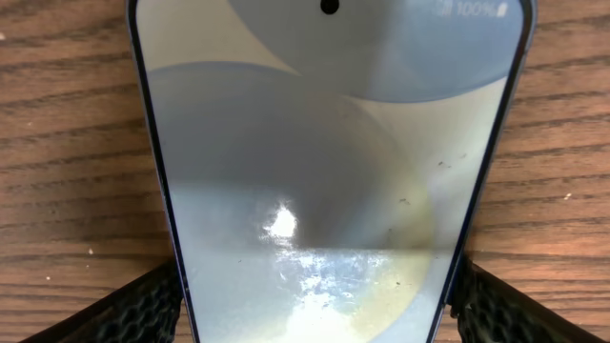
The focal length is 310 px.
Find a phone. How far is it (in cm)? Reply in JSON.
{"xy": [327, 101], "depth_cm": 6.3}
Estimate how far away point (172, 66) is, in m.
0.060
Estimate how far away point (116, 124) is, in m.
0.074
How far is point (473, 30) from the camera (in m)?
0.056
